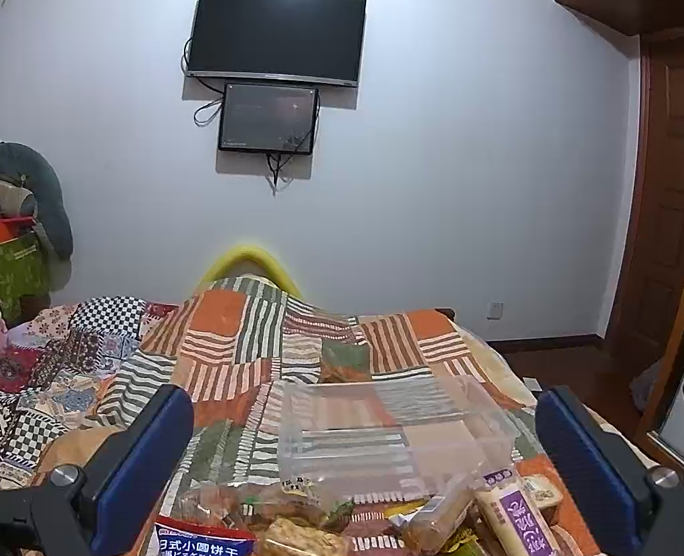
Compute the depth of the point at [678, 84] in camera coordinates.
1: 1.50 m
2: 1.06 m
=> 1
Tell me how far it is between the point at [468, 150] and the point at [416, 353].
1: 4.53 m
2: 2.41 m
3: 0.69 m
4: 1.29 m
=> 4
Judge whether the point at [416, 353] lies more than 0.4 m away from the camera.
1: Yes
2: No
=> 1
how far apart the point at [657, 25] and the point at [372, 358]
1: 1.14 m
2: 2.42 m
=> 2
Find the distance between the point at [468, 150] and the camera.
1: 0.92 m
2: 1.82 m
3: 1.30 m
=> 2
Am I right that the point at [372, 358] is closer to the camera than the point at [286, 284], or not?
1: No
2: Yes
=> 2
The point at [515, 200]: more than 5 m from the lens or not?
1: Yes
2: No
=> 2
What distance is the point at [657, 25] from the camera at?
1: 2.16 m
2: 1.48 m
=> 2
